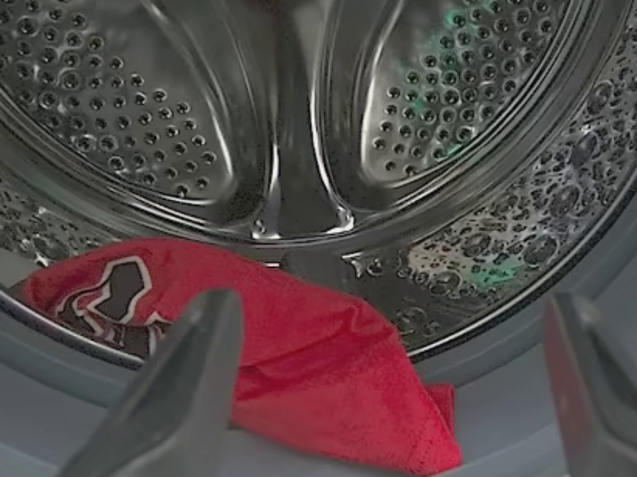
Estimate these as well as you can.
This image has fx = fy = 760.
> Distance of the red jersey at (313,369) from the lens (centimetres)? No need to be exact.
28
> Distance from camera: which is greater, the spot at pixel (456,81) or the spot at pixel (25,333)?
spot at pixel (456,81)
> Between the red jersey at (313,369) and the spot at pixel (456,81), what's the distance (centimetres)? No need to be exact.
31
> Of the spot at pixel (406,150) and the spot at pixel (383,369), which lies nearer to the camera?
spot at pixel (383,369)
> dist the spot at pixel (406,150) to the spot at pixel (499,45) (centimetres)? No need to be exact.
10
